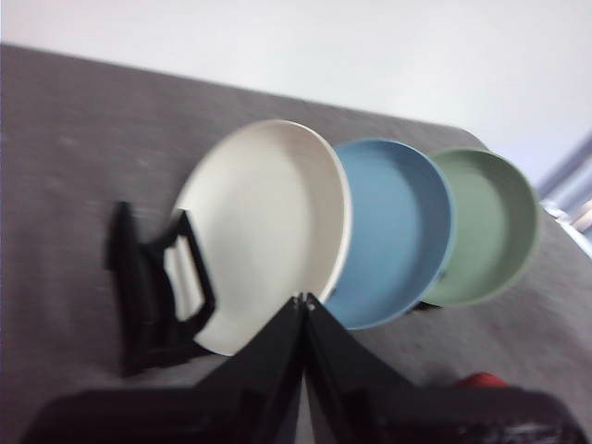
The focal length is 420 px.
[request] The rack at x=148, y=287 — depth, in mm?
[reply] 322 millimetres.
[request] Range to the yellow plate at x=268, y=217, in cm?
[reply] 38.5 centimetres.
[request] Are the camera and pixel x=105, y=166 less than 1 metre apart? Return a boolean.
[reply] True
